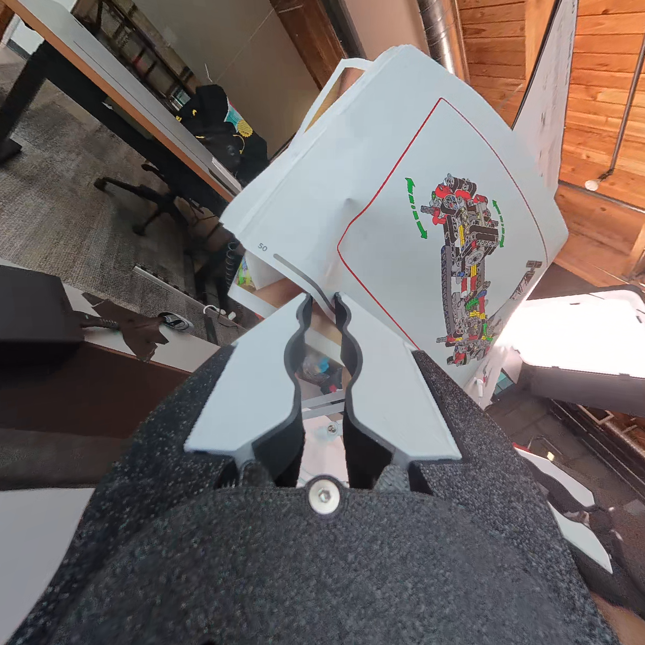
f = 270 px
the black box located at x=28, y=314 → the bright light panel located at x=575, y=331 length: 79 cm
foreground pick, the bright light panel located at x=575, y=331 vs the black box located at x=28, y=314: the black box
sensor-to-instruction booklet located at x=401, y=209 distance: 15 cm
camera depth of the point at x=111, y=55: 131 cm
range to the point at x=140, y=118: 101 cm
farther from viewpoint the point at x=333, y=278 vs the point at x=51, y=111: the point at x=51, y=111
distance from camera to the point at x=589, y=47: 220 cm
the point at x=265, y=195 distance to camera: 14 cm
